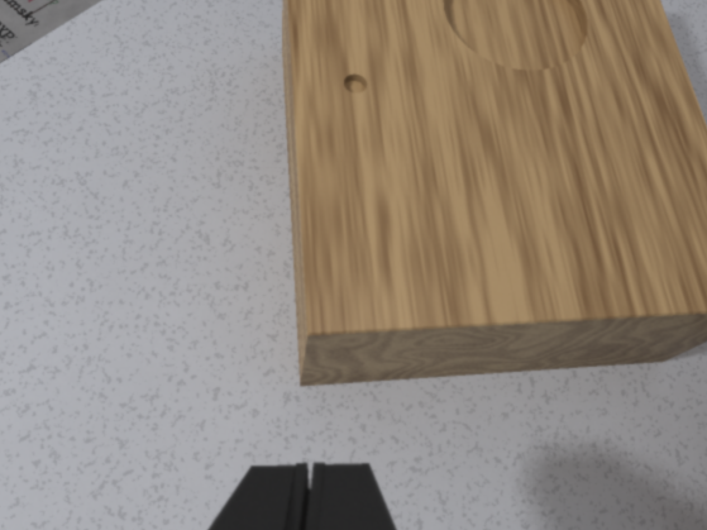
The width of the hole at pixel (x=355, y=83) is 0.007 m.
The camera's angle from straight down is 24°.
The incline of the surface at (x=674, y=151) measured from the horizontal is 0°.
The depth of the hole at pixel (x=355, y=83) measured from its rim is 0.003 m.
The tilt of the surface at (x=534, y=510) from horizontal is 0°.
